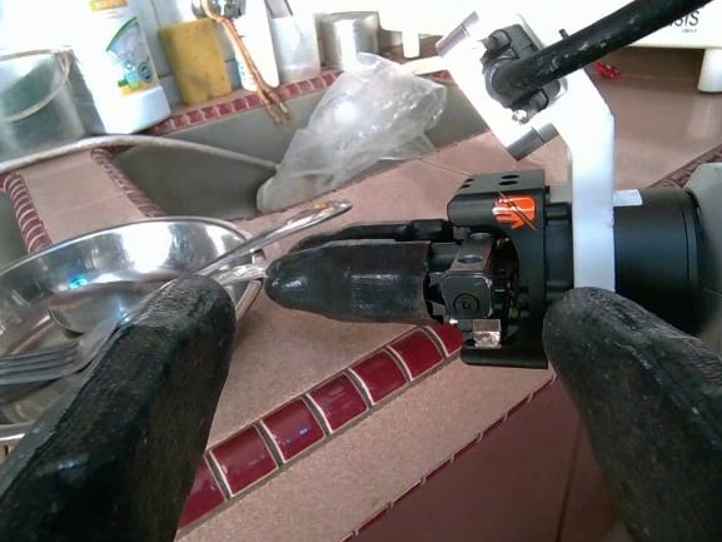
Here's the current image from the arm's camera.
**checking depth order, point (129,190) or point (183,6) nearer the camera?**
Of point (129,190) and point (183,6), the shallower in depth is point (129,190).

**Compared with point (59,328), is point (693,501) closer to the camera?**
Yes.

**I'd like to know the distance between point (59,328) and point (183,6). I need it in inches.**
Measured in 3D, the distance from point (59,328) to point (183,6) is 20.7 in.

**Of point (93,61) and point (264,401), which one is farther from the camera?**
Between point (93,61) and point (264,401), the one that lies farther from the camera is point (93,61).

**Guess how far point (162,518) is from the lens. I need it in inches.**
The range from the camera to point (162,518) is 2.7 in.

